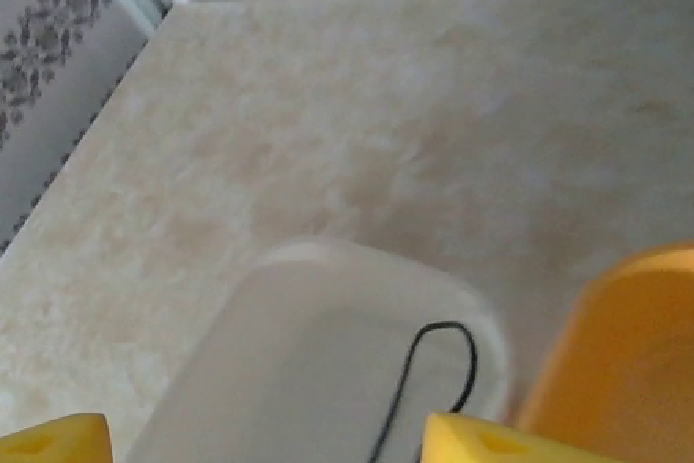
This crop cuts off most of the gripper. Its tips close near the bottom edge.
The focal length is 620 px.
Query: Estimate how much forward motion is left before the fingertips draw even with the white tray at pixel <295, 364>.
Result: Approx. 233 millimeters.
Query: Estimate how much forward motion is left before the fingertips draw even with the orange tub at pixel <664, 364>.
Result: Approx. 158 millimeters.
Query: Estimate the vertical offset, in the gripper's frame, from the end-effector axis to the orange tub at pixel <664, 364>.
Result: It's 117 millimeters down.
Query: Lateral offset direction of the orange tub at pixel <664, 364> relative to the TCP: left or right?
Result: The answer is right.
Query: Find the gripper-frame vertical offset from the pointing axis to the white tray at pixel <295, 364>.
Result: It's 178 millimeters down in the gripper's frame.
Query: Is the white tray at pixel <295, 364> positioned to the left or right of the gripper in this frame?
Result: It's right for the white tray at pixel <295, 364>.
